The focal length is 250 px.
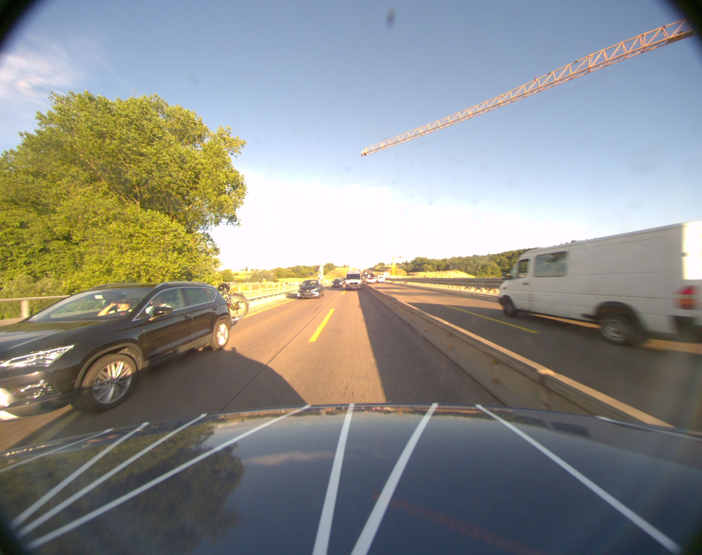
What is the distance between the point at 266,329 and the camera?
853 cm

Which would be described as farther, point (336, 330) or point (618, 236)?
point (336, 330)

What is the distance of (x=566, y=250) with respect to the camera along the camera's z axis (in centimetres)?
619

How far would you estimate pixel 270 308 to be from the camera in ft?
48.4

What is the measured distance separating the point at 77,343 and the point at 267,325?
635 centimetres

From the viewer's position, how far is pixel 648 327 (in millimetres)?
4412

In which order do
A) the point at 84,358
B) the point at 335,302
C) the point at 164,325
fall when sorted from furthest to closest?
1. the point at 335,302
2. the point at 164,325
3. the point at 84,358

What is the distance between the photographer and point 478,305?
12.7 metres

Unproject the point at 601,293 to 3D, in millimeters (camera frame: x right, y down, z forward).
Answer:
(5269, 284, 5214)

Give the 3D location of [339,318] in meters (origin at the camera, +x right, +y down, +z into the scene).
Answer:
(-0.55, 1.57, 10.26)

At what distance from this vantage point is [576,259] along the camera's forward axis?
5.85m

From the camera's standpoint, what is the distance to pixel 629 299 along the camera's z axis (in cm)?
471

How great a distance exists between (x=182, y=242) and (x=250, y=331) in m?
18.2

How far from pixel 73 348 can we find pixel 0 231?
72.7 meters

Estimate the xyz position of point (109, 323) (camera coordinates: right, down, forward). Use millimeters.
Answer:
(-4472, 785, 4529)

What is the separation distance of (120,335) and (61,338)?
638mm

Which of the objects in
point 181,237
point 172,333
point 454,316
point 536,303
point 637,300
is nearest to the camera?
point 172,333

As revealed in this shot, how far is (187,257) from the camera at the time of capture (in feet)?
75.9

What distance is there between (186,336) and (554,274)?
8749 millimetres

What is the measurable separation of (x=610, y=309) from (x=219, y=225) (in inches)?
1167

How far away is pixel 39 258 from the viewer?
41.4 meters

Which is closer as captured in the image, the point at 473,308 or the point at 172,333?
the point at 172,333

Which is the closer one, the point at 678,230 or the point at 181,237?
the point at 678,230
